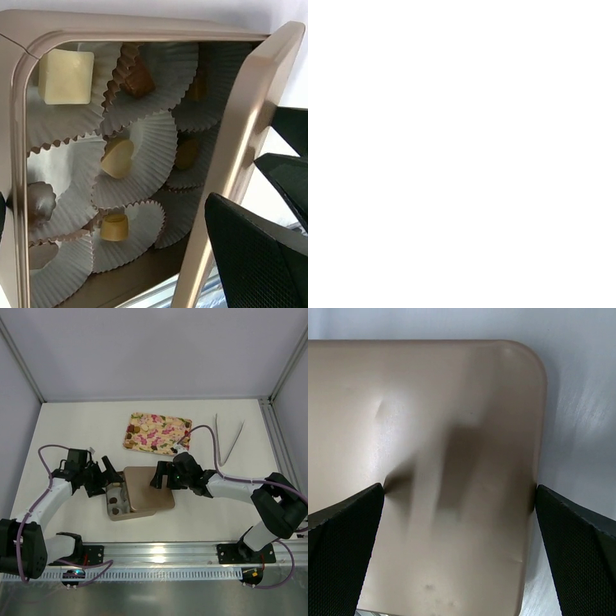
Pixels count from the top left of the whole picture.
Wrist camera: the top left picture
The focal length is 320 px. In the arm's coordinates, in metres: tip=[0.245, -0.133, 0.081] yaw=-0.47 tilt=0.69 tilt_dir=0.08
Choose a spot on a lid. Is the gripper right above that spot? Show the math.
Lid: at (235, 168)
Going straight down, the gripper lands at: (40, 143)
Gap right in the picture: about 0.061 m
Gap up in the picture: about 0.008 m (measured parallel to the ground, though from here the point appears below the landing spot)
Picture right, in the arm's axes = (cos(yaw), sin(yaw)) = (cos(-0.47), sin(-0.47)) = (0.892, -0.453)
Picture up, in the arm's axes = (-sin(yaw), cos(yaw)) = (0.453, 0.892)
Move = gap right * picture right + gap up * picture up = 0.061 * (0.892, -0.453) + 0.008 * (0.453, 0.892) = (0.058, -0.020) m
Target = tip + move = (0.245, -0.133) + (0.058, -0.020) = (0.303, -0.153) m
Length of the move = sqrt(0.058^2 + (-0.020)^2) = 0.061 m
Lined up (within 0.02 m)? 0.061 >= 0.02, so no
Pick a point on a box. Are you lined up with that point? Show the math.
Box: at (1, 69)
Going straight down, the gripper lands at: (40, 143)
Gap right in the picture: about -0.029 m
Gap up in the picture: about 0.058 m
Picture right, in the arm's axes = (cos(yaw), sin(yaw)) = (cos(-0.47), sin(-0.47)) = (0.892, -0.453)
Picture up, in the arm's axes = (-sin(yaw), cos(yaw)) = (0.453, 0.892)
Move = gap right * picture right + gap up * picture up = -0.029 * (0.892, -0.453) + 0.058 * (0.453, 0.892) = (0.000, 0.065) m
Target = tip + move = (0.245, -0.133) + (0.000, 0.065) = (0.245, -0.068) m
Length of the move = sqrt(0.000^2 + 0.065^2) = 0.065 m
Lined up (within 0.02 m)? 0.065 >= 0.02, so no
